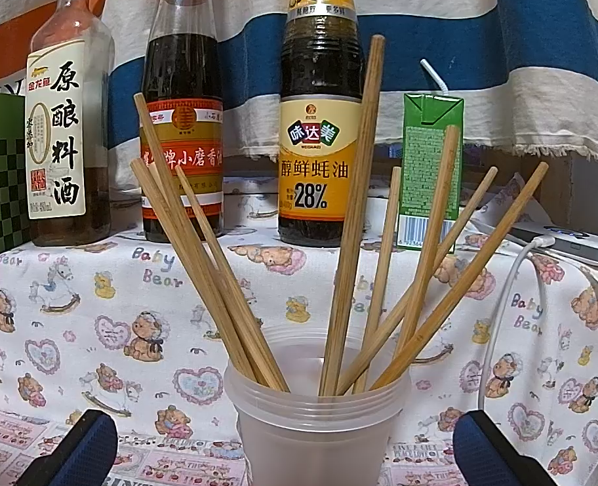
larger camera distance the spot at pixel (1, 351) or the translucent plastic cup near (317, 458) = The spot at pixel (1, 351)
nearest to cam (the spot at pixel (19, 288)|the spot at pixel (513, 184)) = The spot at pixel (19, 288)
camera depth of the spot at pixel (291, 382) = 24.3 cm
range to the spot at pixel (136, 321) = 26.2 cm
the spot at pixel (494, 311) depth estimate = 26.1 cm
